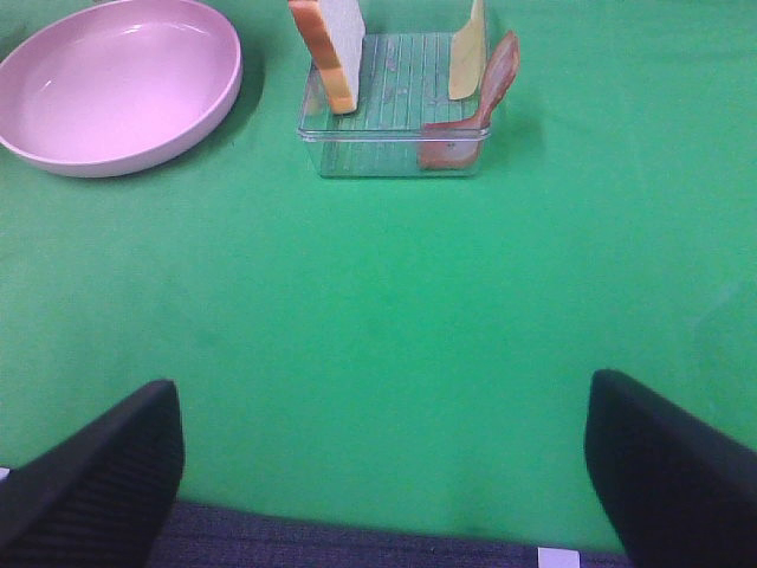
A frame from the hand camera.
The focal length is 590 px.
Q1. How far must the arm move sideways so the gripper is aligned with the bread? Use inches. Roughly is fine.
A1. Laterally, the bread lies away from the gripper tips by 1 inch left.

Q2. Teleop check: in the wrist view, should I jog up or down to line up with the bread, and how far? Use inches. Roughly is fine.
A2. The up/down offset of the bread from the tool axis, in the gripper's frame, is 3 inches up.

